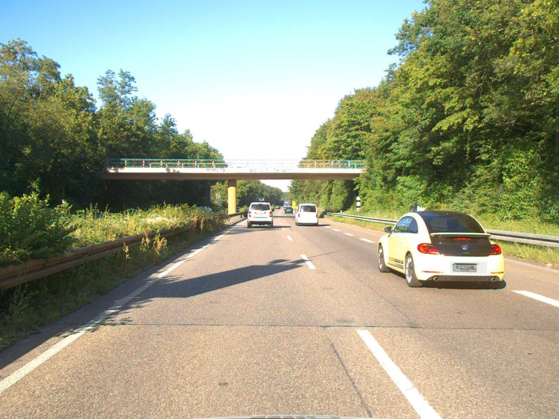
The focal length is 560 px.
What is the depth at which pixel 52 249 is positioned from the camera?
7.81 metres

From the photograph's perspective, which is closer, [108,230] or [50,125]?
[108,230]

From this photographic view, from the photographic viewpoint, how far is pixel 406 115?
31.6 m

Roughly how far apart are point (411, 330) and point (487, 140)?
24875mm

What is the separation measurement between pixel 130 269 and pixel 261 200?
26860 mm

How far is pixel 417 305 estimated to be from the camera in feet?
29.2

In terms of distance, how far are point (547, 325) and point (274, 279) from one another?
18.0 ft

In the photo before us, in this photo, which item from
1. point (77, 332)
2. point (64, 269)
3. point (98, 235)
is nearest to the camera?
point (77, 332)

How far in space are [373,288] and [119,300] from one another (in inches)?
183

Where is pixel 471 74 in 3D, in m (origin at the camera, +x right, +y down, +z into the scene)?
(8.43, -5.67, 24.97)

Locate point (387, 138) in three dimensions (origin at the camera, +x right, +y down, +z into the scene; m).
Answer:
(8.77, -5.53, 46.10)

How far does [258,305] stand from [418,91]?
2433cm

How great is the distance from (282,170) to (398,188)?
24367 mm

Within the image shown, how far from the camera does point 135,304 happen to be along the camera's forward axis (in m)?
8.59

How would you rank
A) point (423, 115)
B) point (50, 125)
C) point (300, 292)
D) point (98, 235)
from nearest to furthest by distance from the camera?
1. point (300, 292)
2. point (98, 235)
3. point (423, 115)
4. point (50, 125)

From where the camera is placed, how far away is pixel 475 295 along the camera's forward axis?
1005cm

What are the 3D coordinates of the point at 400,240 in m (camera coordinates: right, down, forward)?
(2.69, 0.66, 12.58)

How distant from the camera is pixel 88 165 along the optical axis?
5535cm

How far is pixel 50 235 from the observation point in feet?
26.9

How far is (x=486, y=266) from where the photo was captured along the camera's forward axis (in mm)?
9656

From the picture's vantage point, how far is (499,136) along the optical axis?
3050cm

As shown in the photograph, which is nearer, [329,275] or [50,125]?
[329,275]

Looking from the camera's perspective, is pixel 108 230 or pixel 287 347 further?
pixel 108 230
